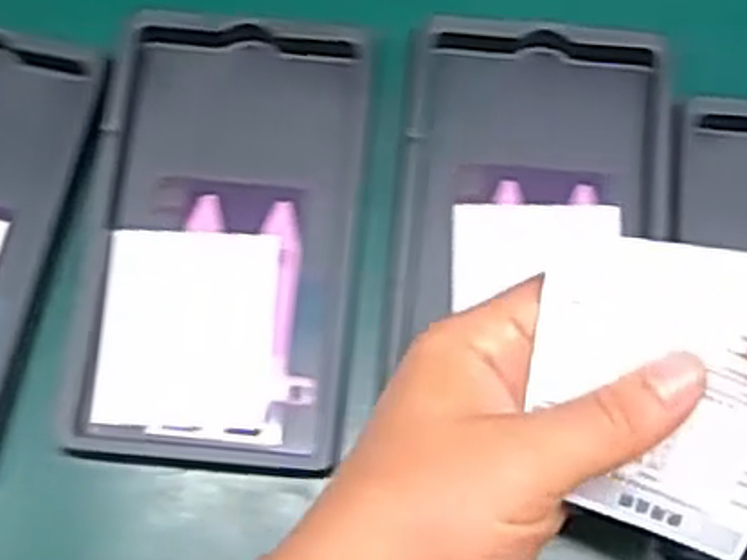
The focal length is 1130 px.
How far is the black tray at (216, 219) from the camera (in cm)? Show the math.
Endpoints: (240, 22), (199, 466)
Physical span ≈ 15.5 cm
Apparent span = √((240 - 199)² + (466 - 22)²) = 446 px
Distance = focal length · physical span / apparent span = 1130 · 15.5 / 446 = 39.3 cm
